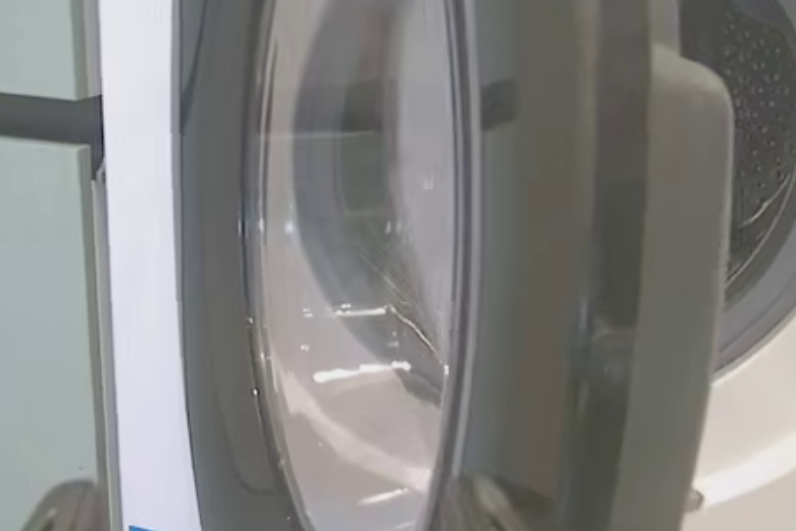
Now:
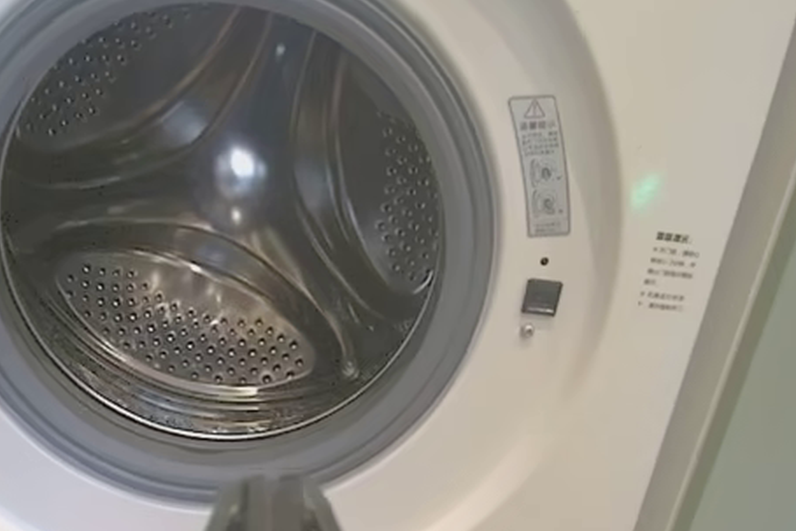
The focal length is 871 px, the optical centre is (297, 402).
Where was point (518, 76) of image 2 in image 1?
out of view
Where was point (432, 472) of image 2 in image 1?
[766, 399]
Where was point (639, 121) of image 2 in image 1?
out of view
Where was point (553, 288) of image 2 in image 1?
out of view
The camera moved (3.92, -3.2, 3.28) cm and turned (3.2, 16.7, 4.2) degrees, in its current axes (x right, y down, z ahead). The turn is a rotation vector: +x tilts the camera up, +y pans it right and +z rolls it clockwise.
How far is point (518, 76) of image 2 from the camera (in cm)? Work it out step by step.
In image 1: out of view, so can't triangulate
Depth by eye ~ 47.9 cm
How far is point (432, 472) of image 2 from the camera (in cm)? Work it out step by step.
In image 1: (766, 399)
Lens distortion: small
With the camera's turn undone = (766, 399) rotated by (-3.2, -16.7, -4.2) degrees = (476, 424)
Parallax in y = 424 - 472 = -48 px
Pixels from centre = 424 - 402 = 22 px
Depth = (focal length * move down - pixels from centre * move ahead) / parallax = (871 * (-3.2) - 22 * 3.28) / (-48) = (-2787.2 - 72.16) / (-48) = -2859.36 / (-48) = 59.6 cm
